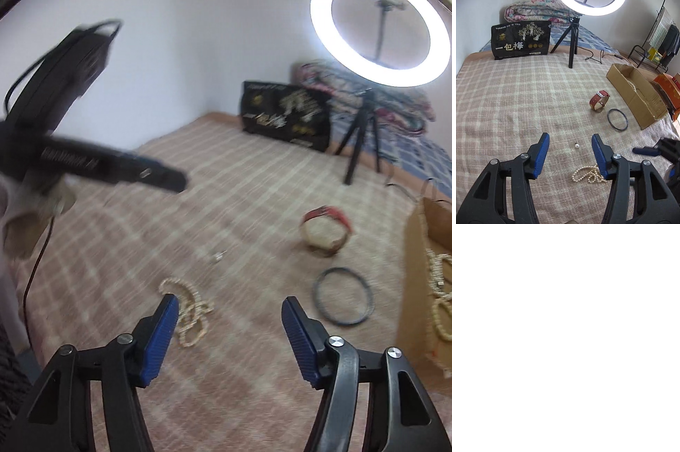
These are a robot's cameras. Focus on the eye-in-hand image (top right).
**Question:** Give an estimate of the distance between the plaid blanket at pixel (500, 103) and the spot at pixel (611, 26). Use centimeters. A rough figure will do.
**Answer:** 200 centimeters

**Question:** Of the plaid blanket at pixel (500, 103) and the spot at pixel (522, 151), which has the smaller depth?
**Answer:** the spot at pixel (522, 151)

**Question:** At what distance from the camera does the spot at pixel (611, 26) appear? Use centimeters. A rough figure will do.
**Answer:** 127 centimeters

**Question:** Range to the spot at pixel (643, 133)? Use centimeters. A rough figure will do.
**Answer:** 27 centimeters

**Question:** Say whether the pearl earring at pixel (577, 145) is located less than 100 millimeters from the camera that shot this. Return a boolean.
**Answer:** false

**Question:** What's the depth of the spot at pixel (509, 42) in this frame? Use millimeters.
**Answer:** 289 millimeters

